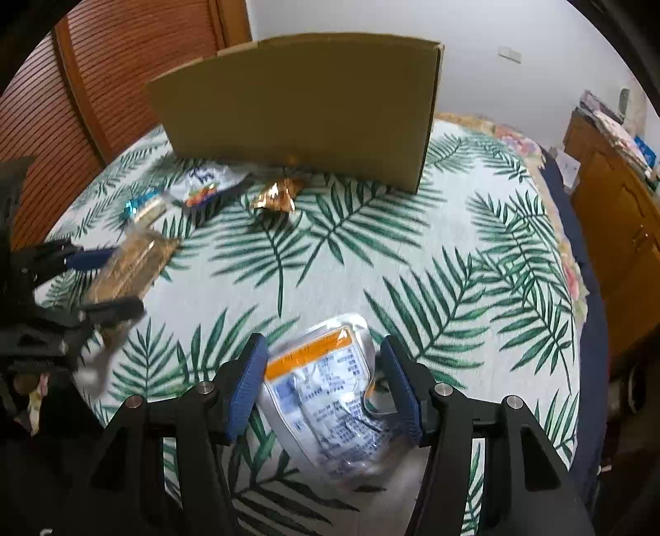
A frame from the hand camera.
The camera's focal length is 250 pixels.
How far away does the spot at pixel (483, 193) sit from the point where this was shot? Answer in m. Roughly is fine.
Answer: 0.20
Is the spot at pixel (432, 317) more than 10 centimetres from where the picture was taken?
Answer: yep
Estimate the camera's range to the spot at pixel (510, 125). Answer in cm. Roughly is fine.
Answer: 129
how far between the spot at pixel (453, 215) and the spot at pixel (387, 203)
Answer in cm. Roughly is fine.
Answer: 6
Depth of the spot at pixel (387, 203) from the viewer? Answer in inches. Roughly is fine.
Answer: 8
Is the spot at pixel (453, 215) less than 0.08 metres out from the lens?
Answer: nope
